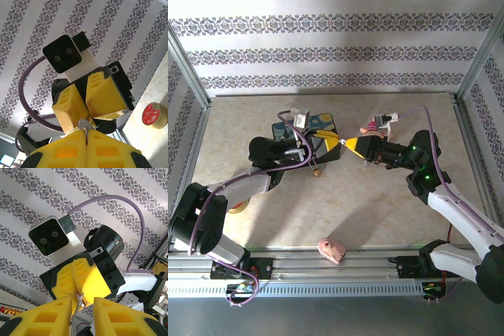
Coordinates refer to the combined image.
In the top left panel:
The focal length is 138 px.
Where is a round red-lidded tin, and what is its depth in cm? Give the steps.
Position in the image: (154, 115)
Edge pixels: (150, 127), (161, 104)
Size in pixels = sqrt((161 - 150)**2 + (127 - 104)**2) = 25 px
Physical size ~ 9.3 cm
Distance = focal length * physical size / size in pixels = 138 * 9.3 / 25 = 51.3 cm
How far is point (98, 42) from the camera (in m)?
0.721
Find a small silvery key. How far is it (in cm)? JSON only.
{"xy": [85, 124], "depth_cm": 9.9}
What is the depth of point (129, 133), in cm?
66.0
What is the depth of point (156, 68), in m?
0.759
